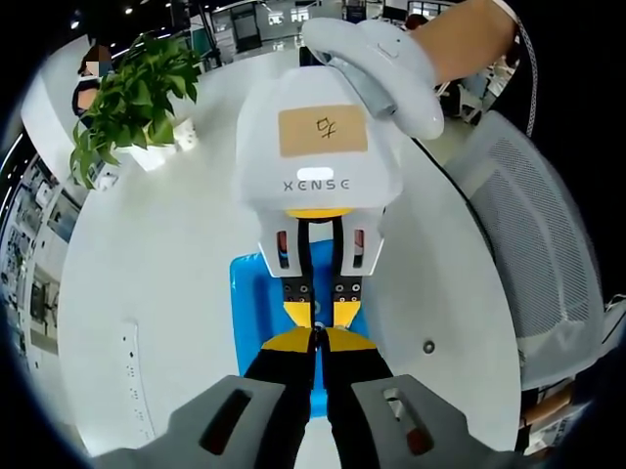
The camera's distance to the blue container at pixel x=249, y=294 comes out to 21.9 centimeters.
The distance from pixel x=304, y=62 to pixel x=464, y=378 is 33.3 centimeters.
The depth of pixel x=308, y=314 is 15.2 centimeters.
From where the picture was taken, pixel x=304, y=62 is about 7.5 centimeters away.
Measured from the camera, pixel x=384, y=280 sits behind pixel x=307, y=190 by 17.5 centimeters.
